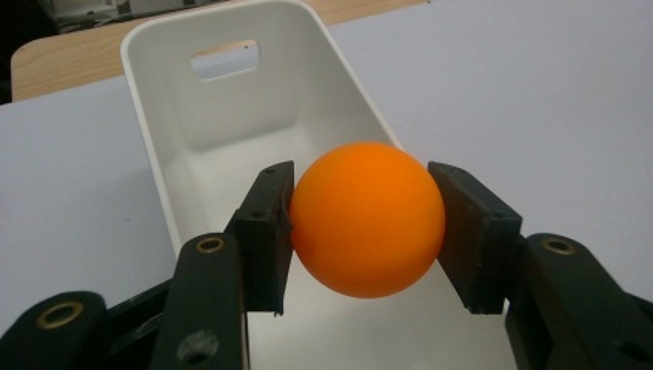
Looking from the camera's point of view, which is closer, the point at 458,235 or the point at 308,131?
the point at 458,235

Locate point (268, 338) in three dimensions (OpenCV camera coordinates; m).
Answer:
(-0.034, 0.089, 0.194)

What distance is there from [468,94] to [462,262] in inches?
9.94

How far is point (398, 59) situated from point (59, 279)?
1.027ft

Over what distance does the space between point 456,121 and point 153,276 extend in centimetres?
25.5

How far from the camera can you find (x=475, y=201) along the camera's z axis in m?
0.08

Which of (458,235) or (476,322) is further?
(476,322)

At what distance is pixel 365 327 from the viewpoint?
199 mm

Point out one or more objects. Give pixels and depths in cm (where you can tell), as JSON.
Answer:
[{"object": "ball", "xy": [368, 218], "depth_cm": 8.2}, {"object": "bin", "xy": [153, 93]}]

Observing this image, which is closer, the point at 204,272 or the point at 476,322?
the point at 204,272

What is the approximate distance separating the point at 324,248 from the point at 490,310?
4.3cm

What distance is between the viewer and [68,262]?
21.1 cm

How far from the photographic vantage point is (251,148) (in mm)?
251

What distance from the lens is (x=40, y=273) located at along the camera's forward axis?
0.21 m

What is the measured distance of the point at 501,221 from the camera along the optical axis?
0.241 feet

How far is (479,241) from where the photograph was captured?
7.6 centimetres

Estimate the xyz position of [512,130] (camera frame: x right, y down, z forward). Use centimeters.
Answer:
(15.5, -4.6, 27.8)

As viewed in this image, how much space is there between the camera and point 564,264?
0.07m
